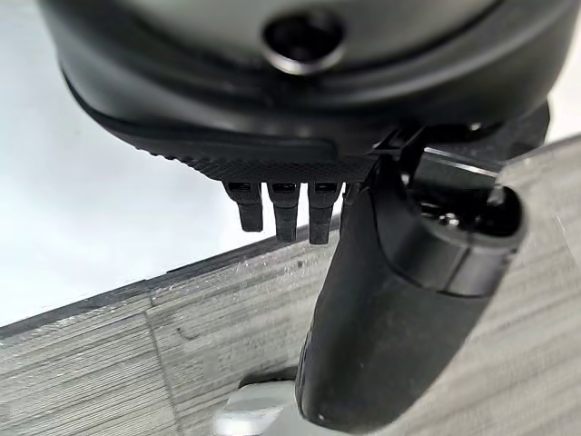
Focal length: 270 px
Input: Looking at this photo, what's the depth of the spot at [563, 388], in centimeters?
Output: Approximately 59.7 cm.
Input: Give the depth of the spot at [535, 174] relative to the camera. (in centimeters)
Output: About 65.3 cm.
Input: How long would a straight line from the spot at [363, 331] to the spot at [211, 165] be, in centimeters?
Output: Close to 6.1 cm.
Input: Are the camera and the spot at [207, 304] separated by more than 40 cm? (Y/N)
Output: Y.
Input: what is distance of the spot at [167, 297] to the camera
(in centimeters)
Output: Around 54.6 cm.
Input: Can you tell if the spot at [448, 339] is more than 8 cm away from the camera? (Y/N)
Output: N.
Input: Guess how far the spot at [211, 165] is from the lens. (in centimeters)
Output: Maybe 7.9 cm.
